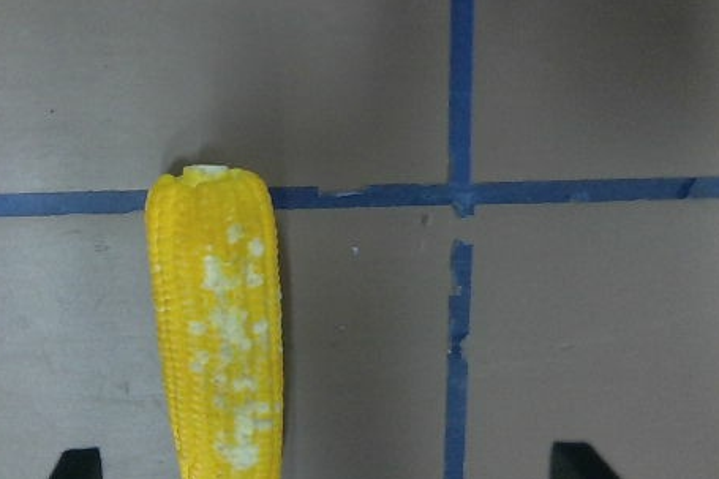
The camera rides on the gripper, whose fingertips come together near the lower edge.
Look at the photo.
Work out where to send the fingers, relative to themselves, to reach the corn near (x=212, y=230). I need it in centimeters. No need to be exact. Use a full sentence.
The fingertips will meet the corn near (x=212, y=230) after a gripper-frame move of 3 cm left, 3 cm up and 11 cm forward.

